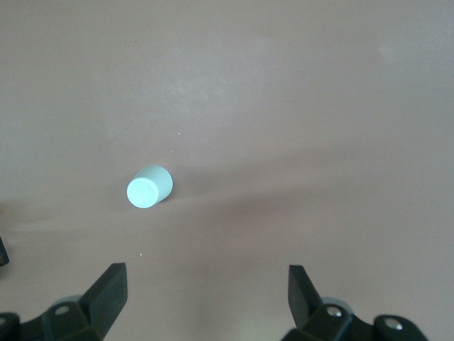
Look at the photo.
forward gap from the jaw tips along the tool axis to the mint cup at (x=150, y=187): 316 millimetres
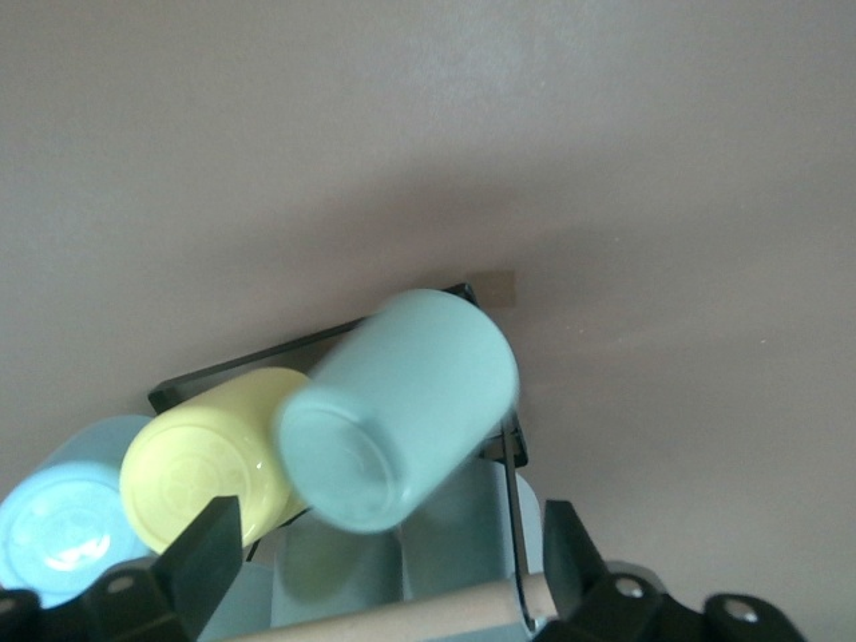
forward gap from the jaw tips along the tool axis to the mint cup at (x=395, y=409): 22 millimetres
